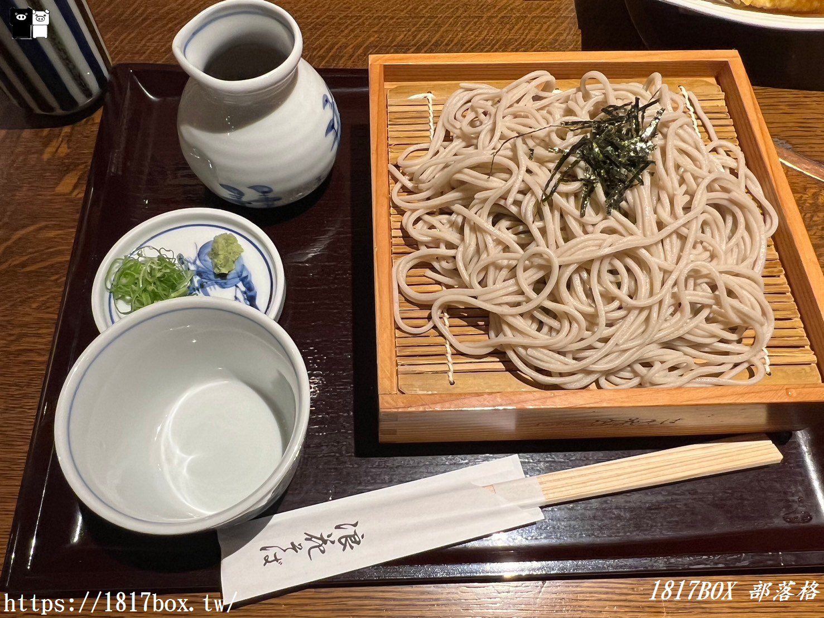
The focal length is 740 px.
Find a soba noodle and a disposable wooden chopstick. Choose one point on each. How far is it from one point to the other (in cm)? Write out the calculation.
Soba noodle: pixel (595, 260), depth ~ 31.8 cm
Disposable wooden chopstick: pixel (642, 472), depth ~ 30.8 cm
Gap in the image plane ~ 9.1 cm
Depth gap = 31.8 - 30.8 = 1.0 cm
Straight-line distance = sqrt(gap in the image plane**2 + depth gap**2) = sqrt(9.1**2 + 1.0**2) = 9.2 cm
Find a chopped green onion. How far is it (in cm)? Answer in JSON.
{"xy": [148, 278], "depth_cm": 32.7}
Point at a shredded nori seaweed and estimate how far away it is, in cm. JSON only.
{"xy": [607, 153], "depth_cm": 31.5}
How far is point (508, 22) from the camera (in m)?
0.441
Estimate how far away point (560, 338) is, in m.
0.310
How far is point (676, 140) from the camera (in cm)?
34.1
